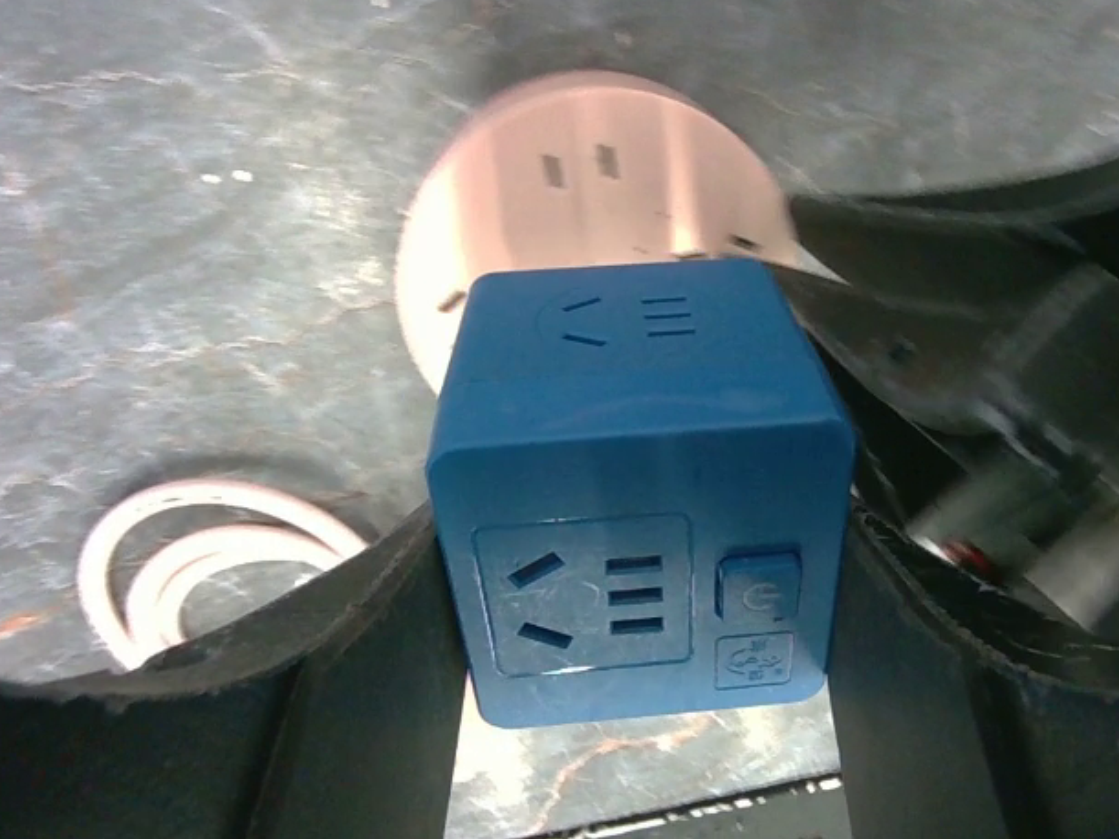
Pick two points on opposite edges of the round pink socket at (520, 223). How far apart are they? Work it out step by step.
True size ≈ 8.8 cm
Edges: (396, 267), (745, 145)
Apparent size = √((745 − 396)² + (267 − 145)²) = 370 px
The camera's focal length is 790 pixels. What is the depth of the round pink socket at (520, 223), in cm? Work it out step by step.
Distance = focal length × true size / apparent size = 790 × 8.8 / 370 = 18.8 cm
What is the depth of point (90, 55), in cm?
18.0
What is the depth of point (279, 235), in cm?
20.6
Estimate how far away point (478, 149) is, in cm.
18.3
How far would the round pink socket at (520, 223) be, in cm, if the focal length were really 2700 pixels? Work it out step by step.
Distance = focal length × true size / apparent size = 2700 × 8.8 / 370 = 64.2 cm
